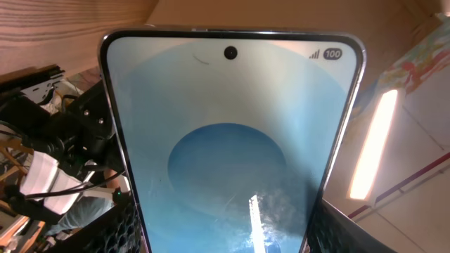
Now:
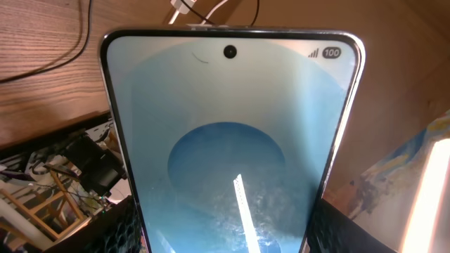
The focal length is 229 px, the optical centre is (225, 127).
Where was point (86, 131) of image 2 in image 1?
[23, 91]
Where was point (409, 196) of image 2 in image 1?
[359, 143]
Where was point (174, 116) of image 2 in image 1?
moved
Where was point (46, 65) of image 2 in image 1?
out of view
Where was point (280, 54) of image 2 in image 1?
moved
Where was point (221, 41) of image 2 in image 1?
moved
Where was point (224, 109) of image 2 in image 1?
moved
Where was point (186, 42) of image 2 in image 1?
moved
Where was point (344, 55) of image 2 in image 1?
moved
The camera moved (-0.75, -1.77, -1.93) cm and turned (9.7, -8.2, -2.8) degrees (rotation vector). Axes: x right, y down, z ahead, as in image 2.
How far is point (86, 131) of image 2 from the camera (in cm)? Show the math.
Same point in image 1: (23, 91)
Lens distortion: small
With the camera's turn undone = (23, 91) rotated by (-9.7, 8.2, 2.8) degrees = (78, 124)
Parallax in x = 78 − 86 = -8 px, too small to triangulate
Depth by eye ≈ 50.9 cm
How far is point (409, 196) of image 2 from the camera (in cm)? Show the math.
Same point in image 1: (359, 143)
Lens distortion: small
With the camera's turn undone = (359, 143) rotated by (-9.7, 8.2, 2.8) degrees = (411, 195)
Parallax in x = 411 − 409 = 2 px, too small to triangulate
Depth by eye ≈ 214.9 cm
